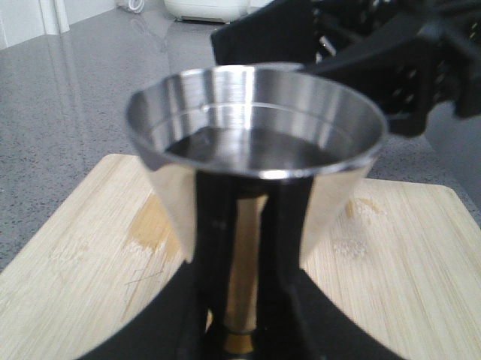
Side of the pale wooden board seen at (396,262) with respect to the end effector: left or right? right
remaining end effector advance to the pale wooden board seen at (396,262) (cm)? approx. 8.3 cm
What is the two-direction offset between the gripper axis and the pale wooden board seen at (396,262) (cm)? right 9.1 cm; down 5.6 cm
